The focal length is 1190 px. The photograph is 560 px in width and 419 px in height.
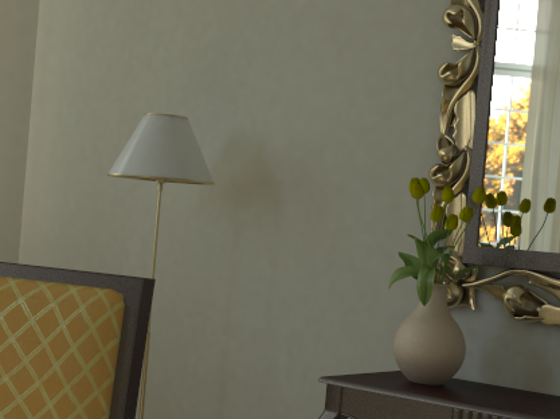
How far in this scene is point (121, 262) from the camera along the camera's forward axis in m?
4.72

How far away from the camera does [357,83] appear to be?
409cm

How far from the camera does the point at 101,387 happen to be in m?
2.06

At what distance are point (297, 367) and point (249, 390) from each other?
0.77ft

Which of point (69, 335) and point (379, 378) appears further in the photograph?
point (379, 378)

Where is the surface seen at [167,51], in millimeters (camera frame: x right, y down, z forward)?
(-441, -615, 4642)

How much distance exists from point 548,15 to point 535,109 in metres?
0.28

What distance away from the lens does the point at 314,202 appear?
4.17 m

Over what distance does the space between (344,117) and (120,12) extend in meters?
1.21

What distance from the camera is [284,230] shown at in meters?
4.24

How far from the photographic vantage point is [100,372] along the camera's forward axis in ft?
6.77

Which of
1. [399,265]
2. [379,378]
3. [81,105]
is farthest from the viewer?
[81,105]

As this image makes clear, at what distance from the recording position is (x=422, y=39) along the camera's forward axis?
13.0ft

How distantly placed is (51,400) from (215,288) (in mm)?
2352

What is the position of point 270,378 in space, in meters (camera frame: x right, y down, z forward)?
(-0.03, 0.60, 4.24)

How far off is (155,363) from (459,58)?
5.48 ft

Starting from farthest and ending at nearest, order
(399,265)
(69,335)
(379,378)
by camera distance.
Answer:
(399,265) → (379,378) → (69,335)

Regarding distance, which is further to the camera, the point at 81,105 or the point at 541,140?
the point at 81,105

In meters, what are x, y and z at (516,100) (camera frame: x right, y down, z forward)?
(0.71, -0.33, 3.68)

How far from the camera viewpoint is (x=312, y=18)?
4226mm

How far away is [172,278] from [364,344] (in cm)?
90

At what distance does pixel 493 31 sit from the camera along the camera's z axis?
3.73m

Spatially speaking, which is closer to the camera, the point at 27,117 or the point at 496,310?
the point at 496,310
